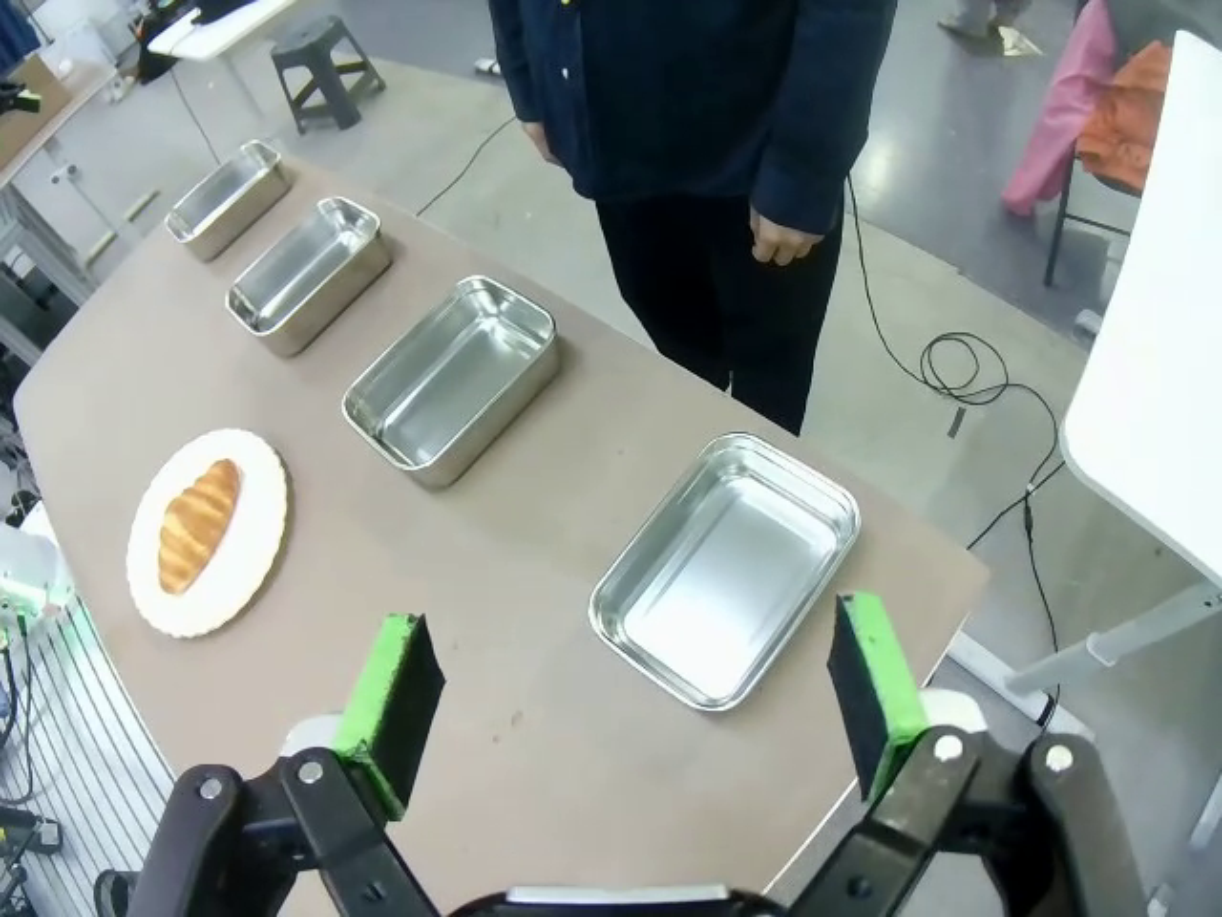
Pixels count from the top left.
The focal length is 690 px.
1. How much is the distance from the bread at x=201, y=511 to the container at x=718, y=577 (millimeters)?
~485 mm
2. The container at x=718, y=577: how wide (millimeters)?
~130 mm
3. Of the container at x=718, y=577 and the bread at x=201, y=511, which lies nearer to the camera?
The container
